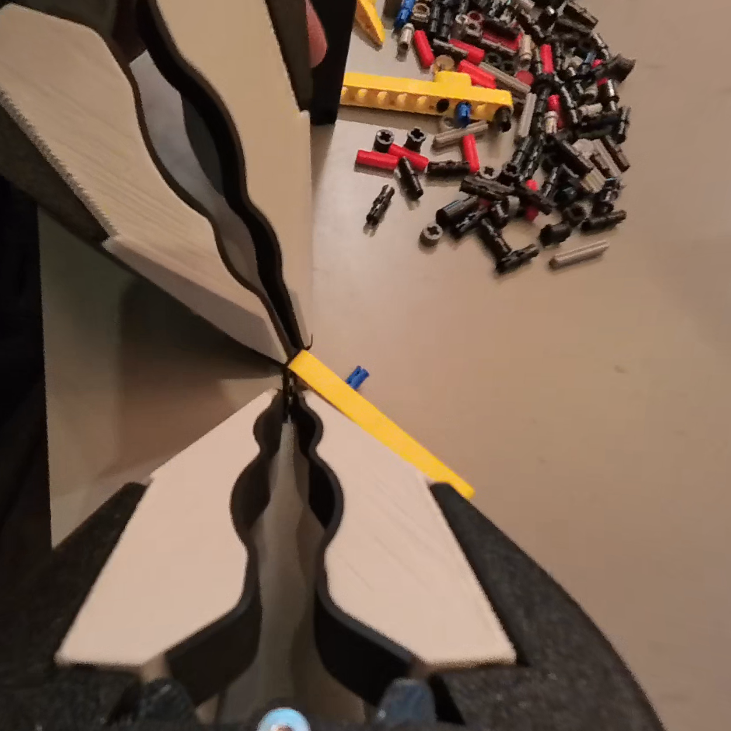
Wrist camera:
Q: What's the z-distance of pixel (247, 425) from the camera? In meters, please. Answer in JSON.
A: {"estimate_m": 0.111}
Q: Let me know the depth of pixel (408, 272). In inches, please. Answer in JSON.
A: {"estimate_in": 7.3}
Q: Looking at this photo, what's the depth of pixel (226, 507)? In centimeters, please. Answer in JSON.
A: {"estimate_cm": 8.3}
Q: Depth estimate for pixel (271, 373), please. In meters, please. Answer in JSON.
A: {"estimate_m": 0.156}
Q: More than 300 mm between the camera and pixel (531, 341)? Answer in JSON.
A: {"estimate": false}
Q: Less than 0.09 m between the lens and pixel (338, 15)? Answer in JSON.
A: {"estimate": false}
